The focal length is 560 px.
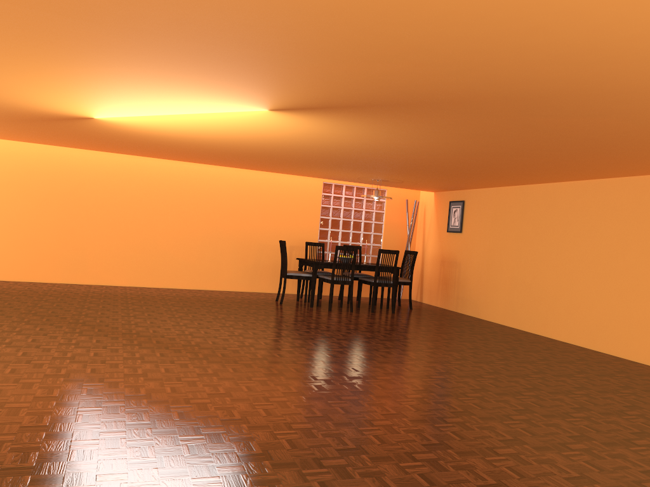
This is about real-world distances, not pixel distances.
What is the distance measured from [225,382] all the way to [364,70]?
1.92 metres

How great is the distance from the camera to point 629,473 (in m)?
2.42

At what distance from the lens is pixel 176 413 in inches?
106

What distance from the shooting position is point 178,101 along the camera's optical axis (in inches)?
147

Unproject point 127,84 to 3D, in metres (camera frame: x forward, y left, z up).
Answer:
(3.37, 1.18, 0.96)

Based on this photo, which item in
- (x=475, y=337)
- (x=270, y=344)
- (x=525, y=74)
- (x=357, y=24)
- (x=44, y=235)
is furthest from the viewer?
(x=44, y=235)

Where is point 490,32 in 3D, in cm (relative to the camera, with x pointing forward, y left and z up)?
(209, -62, 78)

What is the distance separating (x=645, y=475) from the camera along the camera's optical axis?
242 centimetres

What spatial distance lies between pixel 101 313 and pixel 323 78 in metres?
3.51

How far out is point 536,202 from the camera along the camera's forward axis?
21.4 feet

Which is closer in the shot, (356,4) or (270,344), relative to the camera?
(356,4)

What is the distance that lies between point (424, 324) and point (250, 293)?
2757 millimetres

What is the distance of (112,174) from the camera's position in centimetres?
744

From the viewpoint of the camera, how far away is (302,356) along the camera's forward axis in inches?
164

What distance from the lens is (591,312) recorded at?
5.65 metres

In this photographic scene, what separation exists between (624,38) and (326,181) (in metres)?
6.54

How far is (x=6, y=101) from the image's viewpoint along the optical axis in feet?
14.0

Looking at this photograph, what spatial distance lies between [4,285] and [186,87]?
4.71 meters

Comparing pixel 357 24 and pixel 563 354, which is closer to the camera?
pixel 357 24

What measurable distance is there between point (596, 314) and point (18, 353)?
506 centimetres

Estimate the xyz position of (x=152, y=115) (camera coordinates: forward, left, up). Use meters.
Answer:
(4.30, 1.32, 0.98)

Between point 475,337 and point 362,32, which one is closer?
point 362,32

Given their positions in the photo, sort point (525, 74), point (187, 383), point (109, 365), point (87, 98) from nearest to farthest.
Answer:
1. point (525, 74)
2. point (187, 383)
3. point (109, 365)
4. point (87, 98)
